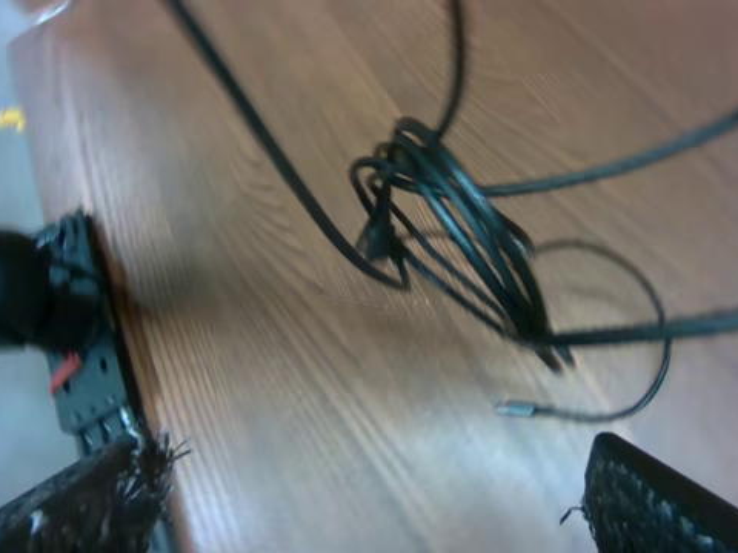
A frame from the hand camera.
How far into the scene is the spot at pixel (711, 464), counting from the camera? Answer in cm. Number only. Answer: 35.6
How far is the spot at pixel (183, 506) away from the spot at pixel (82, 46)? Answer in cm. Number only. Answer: 65.6
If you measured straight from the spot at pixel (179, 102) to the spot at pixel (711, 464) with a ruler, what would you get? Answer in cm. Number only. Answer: 66.7
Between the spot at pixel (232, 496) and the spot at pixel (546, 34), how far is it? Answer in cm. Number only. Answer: 56.4
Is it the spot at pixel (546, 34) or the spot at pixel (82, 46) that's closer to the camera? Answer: spot at pixel (546, 34)
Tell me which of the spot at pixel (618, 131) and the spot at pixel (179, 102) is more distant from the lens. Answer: spot at pixel (179, 102)
